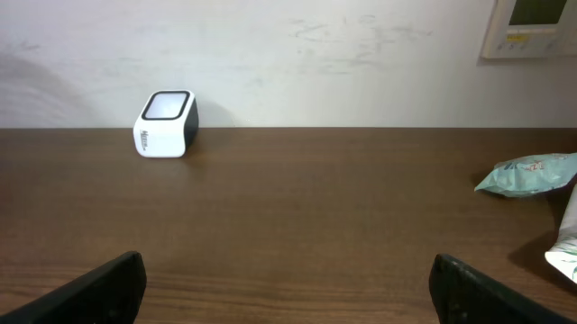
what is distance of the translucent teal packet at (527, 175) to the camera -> Somewhere near 0.380 m.
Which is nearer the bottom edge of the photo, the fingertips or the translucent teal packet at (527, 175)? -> The fingertips are closer to the bottom edge than the translucent teal packet at (527, 175).
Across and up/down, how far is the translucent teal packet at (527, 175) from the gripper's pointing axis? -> Move 0.315 m right and 0.104 m down.
